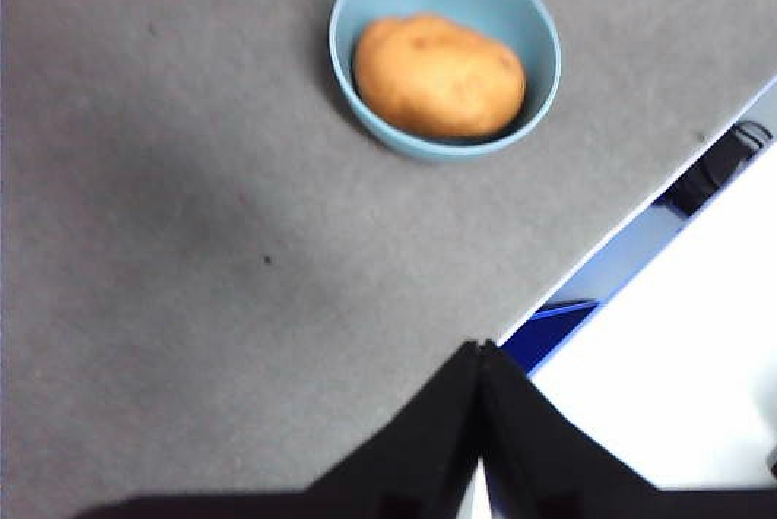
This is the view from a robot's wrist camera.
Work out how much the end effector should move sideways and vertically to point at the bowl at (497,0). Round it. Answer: Move the gripper 1 cm to the right and 6 cm up.
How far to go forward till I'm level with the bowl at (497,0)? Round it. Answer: About 29 cm.
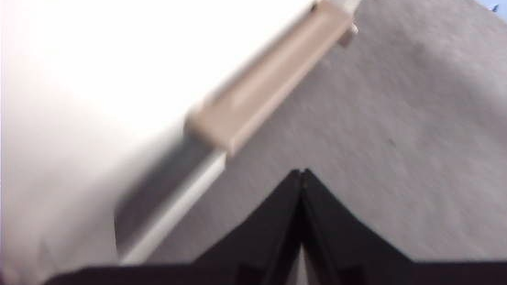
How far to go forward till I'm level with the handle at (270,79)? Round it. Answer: About 11 cm.
